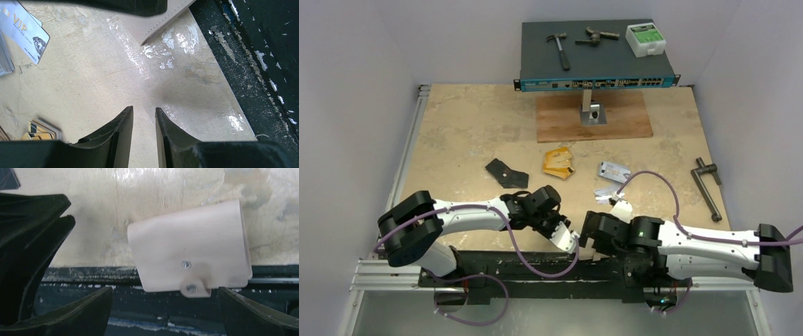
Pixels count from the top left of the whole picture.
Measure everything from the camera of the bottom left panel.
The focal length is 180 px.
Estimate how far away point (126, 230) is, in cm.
19.7
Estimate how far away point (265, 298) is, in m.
0.17
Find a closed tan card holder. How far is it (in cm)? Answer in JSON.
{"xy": [190, 248], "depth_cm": 16.2}
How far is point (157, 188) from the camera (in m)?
0.17
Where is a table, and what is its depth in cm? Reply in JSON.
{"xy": [153, 184], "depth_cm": 16.4}
